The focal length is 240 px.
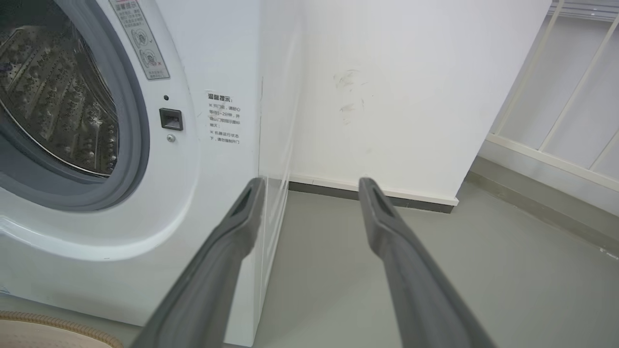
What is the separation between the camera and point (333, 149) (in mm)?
895

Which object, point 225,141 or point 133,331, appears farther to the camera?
point 133,331

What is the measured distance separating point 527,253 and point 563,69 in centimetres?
89.4

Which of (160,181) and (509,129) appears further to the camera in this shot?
(509,129)

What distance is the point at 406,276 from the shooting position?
69mm

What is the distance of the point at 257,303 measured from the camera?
42.7cm

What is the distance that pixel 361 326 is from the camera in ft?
1.823

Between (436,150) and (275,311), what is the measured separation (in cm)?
74.1

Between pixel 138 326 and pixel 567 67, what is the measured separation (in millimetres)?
1831

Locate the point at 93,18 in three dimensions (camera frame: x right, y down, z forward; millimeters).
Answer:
(-198, -141, 207)

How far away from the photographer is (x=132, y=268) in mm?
360

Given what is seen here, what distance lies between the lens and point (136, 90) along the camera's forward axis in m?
0.242

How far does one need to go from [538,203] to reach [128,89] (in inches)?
57.93

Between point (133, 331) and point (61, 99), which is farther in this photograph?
point (61, 99)

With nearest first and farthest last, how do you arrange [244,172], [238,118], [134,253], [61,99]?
[238,118], [244,172], [134,253], [61,99]

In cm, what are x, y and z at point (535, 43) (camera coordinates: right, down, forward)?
(105.6, -59.4, 104.8)

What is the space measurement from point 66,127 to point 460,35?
3.440 ft

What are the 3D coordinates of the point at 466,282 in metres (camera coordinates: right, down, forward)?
(0.472, 0.331, 0.692)

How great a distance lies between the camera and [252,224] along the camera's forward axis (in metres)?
0.089

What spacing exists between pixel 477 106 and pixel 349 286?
2.300 ft

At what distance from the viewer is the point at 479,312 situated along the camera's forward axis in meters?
0.582

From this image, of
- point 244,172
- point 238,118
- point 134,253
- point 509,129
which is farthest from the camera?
point 509,129

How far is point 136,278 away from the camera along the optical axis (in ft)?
1.225
